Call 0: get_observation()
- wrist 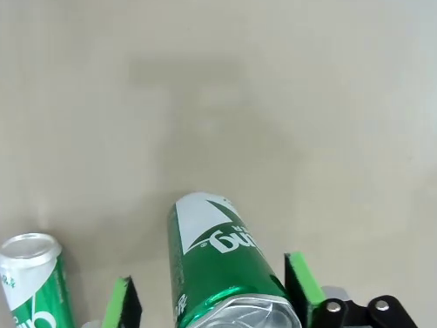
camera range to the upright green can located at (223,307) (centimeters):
9.9
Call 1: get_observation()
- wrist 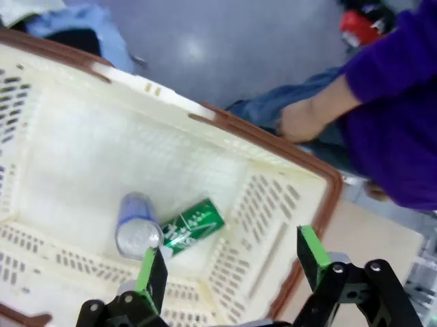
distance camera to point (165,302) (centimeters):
30.6
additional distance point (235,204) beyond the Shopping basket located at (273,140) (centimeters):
20.5
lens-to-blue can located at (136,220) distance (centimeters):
24.2
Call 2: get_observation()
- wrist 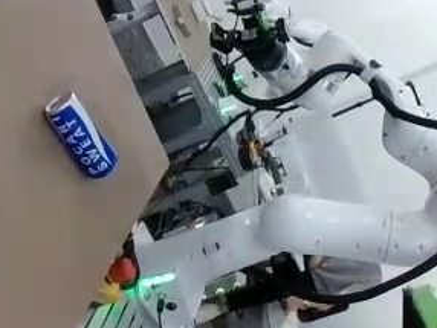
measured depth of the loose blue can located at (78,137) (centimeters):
78.3
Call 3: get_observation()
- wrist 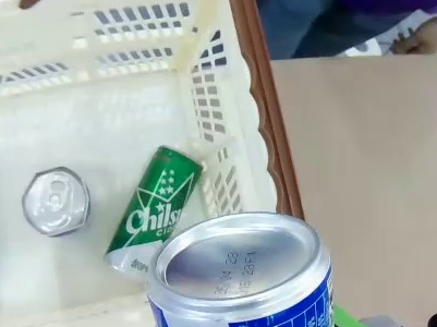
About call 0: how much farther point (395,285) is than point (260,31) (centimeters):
6.6
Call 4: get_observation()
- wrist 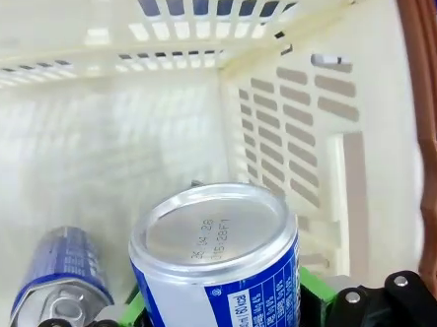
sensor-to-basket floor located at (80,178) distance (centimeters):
26.1
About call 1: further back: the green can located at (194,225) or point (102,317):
green can located at (194,225)
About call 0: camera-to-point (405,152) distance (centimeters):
26.0
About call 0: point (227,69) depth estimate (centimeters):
22.2
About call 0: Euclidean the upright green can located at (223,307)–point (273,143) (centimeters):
15.8
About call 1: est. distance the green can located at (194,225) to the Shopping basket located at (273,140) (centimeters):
20.8
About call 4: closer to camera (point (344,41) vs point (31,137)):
point (344,41)
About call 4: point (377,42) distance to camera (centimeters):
13.5
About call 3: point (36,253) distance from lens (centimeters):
37.7
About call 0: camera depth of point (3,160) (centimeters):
20.4
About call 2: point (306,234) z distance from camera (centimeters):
101.2
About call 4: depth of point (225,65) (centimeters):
27.7
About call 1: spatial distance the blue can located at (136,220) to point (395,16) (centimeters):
207.2
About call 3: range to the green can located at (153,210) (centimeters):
37.2
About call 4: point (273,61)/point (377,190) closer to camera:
point (377,190)
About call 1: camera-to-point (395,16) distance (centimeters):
123.2
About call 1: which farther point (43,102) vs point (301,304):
point (301,304)
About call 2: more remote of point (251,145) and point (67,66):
point (251,145)
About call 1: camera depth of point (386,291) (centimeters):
6.8
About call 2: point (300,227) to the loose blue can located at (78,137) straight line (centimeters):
44.9
